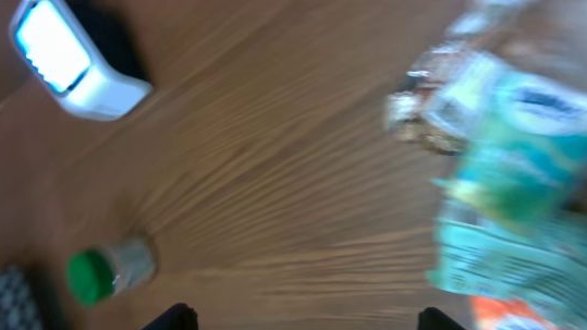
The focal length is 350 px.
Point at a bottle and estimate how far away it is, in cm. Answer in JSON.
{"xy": [108, 268], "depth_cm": 42.7}
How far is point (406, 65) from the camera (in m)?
0.27
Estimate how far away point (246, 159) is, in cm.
36.7
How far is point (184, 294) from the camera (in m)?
0.47
